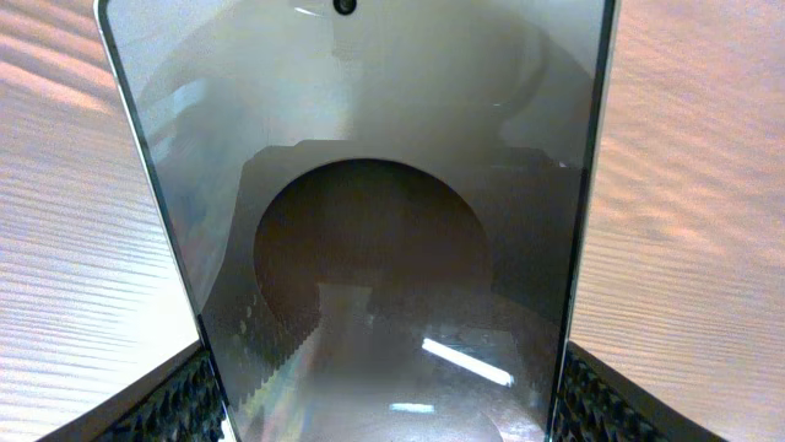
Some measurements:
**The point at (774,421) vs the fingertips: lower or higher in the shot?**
lower

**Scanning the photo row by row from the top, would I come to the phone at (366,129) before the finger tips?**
yes

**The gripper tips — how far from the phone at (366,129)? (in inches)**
2.2 inches

